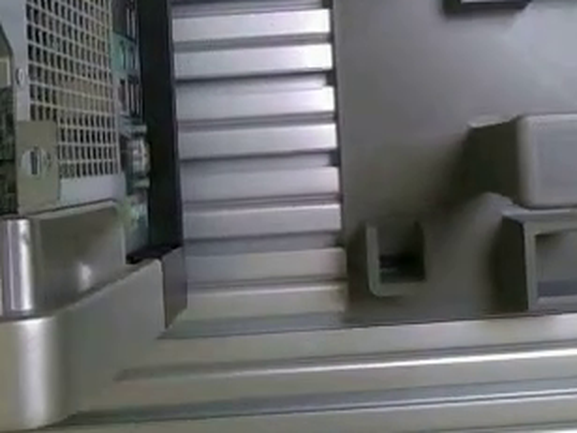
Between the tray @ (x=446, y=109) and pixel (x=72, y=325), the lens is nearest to pixel (x=72, y=325).
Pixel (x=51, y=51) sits 238 mm from the camera.
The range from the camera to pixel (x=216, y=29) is 356 mm.
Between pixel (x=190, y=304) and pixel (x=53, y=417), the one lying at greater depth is pixel (x=190, y=304).
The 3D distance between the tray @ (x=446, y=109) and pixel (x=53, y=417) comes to 218 mm.
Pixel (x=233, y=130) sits 360 mm from the camera.
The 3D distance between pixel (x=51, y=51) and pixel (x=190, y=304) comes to 165 mm.
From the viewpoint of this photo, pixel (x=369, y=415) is 369 mm away.
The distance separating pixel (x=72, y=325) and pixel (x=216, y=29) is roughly 186 mm.
